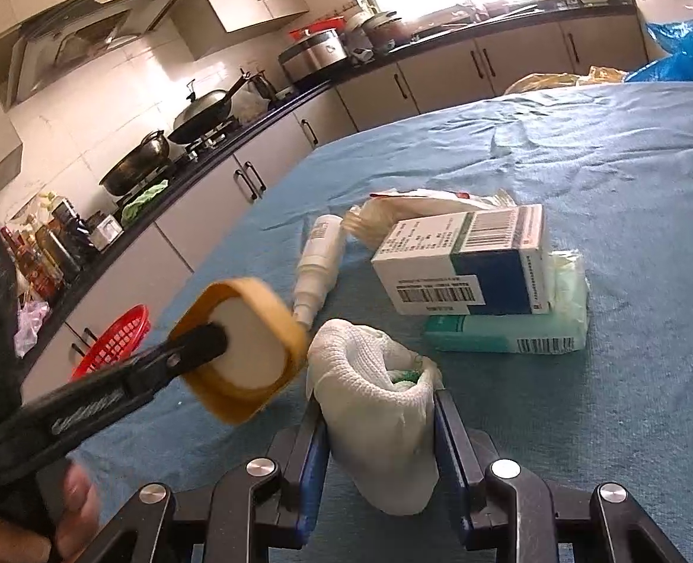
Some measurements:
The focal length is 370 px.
**Who's farther from the camera here, the surface at (104, 417) or the surface at (674, 170)?
A) the surface at (104, 417) B) the surface at (674, 170)**
B

**Say the depth of the white wad at pixel (377, 410).
A) 10 cm B) 13 cm**
A

**How far is the surface at (151, 120) to the white wad at pixel (377, 410)?
A) 182 cm B) 83 cm**
A

**What is the distance between the camera and the surface at (151, 120)?
A) 276 cm B) 1035 cm C) 143 cm D) 535 cm**
C

